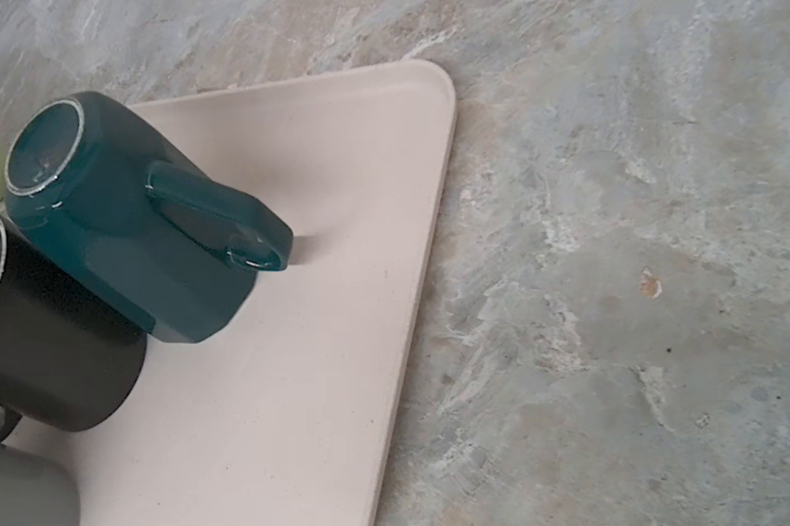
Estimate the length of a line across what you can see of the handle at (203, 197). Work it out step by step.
Actual span ≈ 7.8 cm
Edges: (159, 161), (287, 265)
Span in pixels = √((287 - 159)² + (265 - 161)²) = 165 px
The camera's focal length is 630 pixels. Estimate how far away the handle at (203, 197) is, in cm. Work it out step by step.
Depth = focal length × actual span / span in pixels = 630 × 7.8 / 165 = 29.8 cm
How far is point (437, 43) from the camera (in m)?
0.36
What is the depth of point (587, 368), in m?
0.26
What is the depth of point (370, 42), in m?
0.39
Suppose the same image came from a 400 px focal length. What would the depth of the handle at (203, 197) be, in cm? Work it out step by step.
Depth = focal length × actual span / span in pixels = 400 × 7.8 / 165 = 18.9 cm
